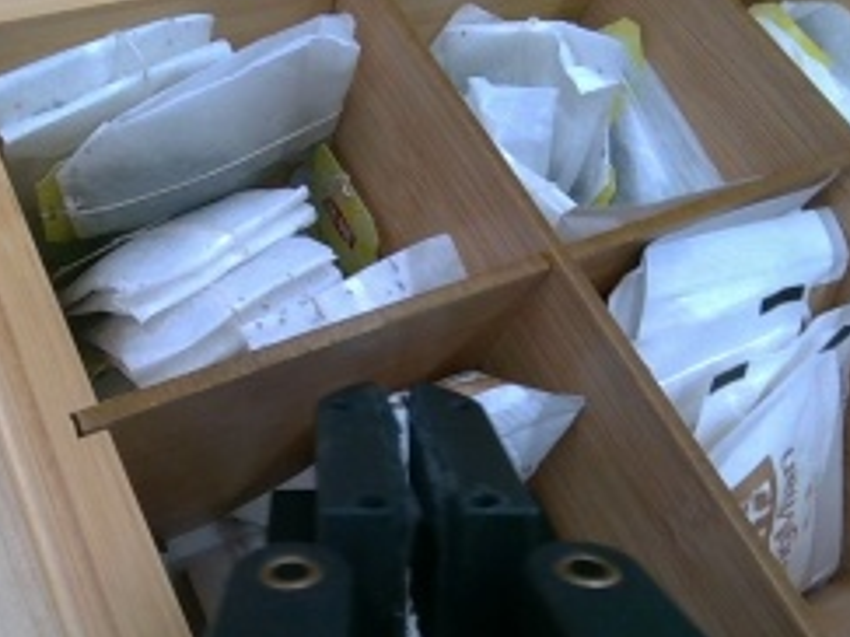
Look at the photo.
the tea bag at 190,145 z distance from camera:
12.9 cm
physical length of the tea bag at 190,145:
5.6 cm
